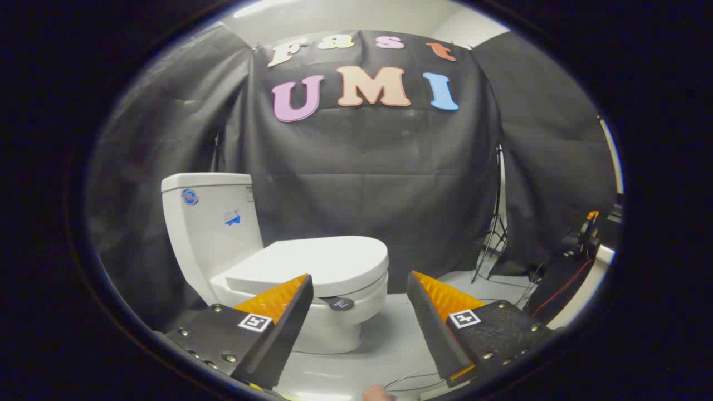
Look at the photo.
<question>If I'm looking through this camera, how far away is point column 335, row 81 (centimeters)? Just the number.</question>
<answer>73.4</answer>
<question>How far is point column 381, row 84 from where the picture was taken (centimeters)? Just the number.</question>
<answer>72.6</answer>
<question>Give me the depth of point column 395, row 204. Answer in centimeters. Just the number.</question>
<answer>83.3</answer>
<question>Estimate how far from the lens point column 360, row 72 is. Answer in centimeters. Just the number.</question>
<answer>71.1</answer>
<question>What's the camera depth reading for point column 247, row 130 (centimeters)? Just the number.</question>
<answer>78.8</answer>
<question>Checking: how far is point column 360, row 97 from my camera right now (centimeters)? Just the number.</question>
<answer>75.0</answer>
